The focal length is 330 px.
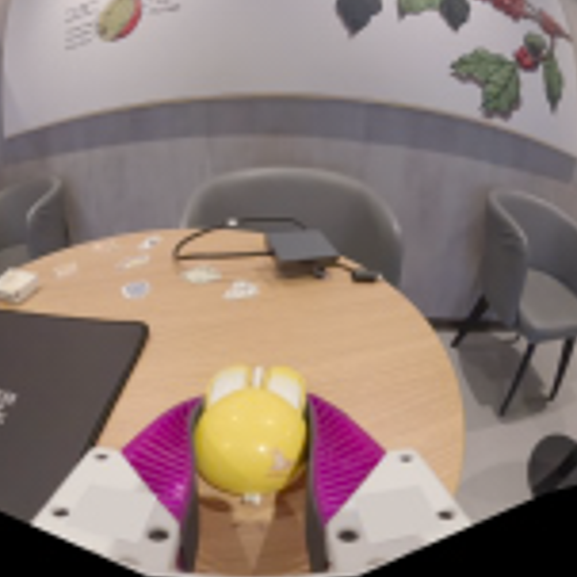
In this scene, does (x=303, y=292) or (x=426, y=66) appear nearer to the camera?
(x=303, y=292)

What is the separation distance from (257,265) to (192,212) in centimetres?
54.8

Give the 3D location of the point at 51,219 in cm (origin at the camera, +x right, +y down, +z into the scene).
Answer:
(-103.2, -30.6, 118.0)

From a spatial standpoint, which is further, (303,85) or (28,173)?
(28,173)

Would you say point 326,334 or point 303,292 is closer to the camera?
point 326,334

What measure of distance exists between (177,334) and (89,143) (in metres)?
1.439

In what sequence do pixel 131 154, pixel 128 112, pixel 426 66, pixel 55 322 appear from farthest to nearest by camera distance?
pixel 131 154 > pixel 128 112 > pixel 426 66 > pixel 55 322

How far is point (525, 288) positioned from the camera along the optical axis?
1.148 m

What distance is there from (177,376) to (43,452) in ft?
0.374

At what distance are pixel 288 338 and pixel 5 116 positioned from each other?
6.315 feet

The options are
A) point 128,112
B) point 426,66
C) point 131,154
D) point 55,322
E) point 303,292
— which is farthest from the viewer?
point 131,154

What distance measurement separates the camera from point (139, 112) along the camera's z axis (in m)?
1.168

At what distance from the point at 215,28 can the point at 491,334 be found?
6.610 ft

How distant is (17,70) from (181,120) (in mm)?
1030

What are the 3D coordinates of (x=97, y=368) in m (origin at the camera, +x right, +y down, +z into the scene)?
(-0.142, 0.061, 0.217)

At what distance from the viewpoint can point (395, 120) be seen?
1.164 meters

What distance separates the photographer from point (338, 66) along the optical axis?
3.412ft

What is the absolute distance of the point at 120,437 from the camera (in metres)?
0.173

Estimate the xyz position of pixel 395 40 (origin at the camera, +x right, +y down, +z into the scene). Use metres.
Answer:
(0.437, -0.929, 0.950)

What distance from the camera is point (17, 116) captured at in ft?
3.591

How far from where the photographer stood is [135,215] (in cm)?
142.4

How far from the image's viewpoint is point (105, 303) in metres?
0.307

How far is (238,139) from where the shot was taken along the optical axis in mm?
1237
